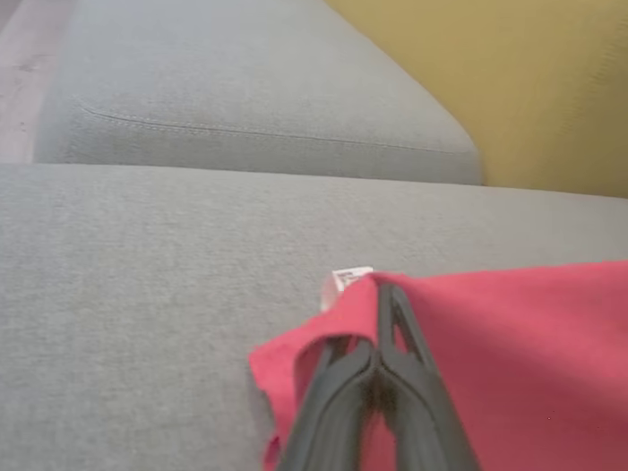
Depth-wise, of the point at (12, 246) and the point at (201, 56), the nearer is the point at (12, 246).
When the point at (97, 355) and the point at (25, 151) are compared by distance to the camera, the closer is the point at (97, 355).
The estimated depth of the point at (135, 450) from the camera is 6.3 in.
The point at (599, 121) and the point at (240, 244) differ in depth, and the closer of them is the point at (240, 244).
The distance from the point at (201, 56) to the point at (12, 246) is 15.4 in.
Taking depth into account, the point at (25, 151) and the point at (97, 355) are 36.6 in apart.
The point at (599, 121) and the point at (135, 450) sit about 25.6 in from each other.
